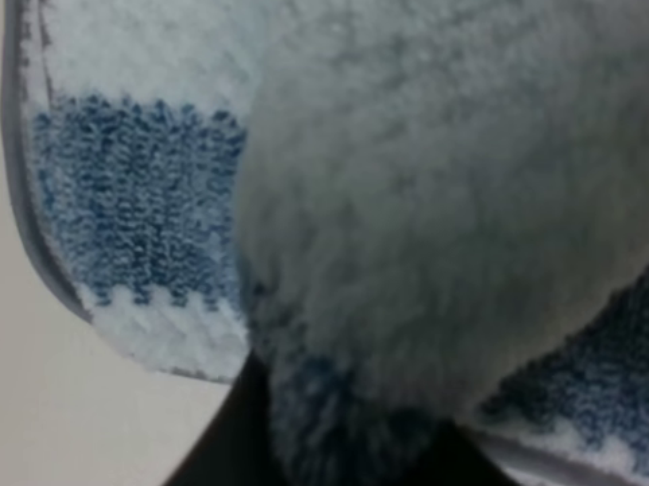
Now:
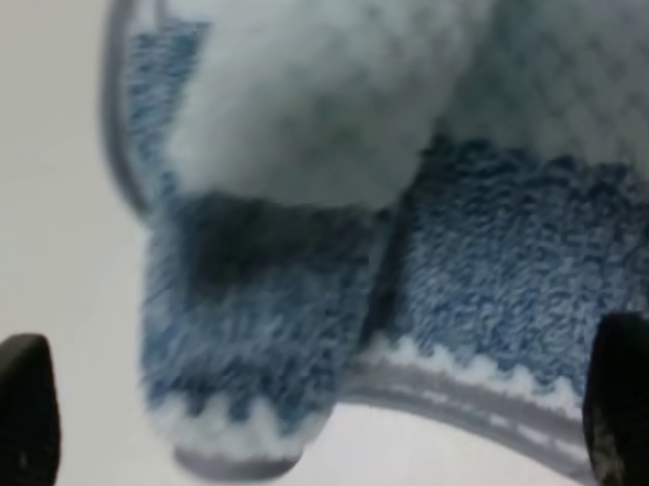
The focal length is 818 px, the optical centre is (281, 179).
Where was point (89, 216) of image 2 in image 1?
[29, 307]
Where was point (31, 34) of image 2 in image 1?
out of view
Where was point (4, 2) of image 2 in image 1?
out of view
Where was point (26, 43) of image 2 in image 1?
out of view
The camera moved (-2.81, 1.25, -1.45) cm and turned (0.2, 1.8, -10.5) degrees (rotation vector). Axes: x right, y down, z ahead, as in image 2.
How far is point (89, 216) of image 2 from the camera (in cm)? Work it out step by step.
Same point in image 1: (29, 307)
Lens distortion: small
With the camera's turn undone = (29, 307) rotated by (-0.2, -1.8, 10.5) degrees = (-19, 260)
Parallax in x = -19 - 89 = -108 px
Pixels from centre = -19 - 281 = -300 px
Depth = (focal length * move right - pixels from centre * move ahead) / parallax = (818 * (-2.81) - (-300) * (-1.45)) / (-108) = (-2298.58 - 435) / (-108) = -2733.58 / (-108) = 25.3 cm
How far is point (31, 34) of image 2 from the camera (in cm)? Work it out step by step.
Same point in image 1: out of view, so can't triangulate
Estimated depth ≈ 25.0 cm
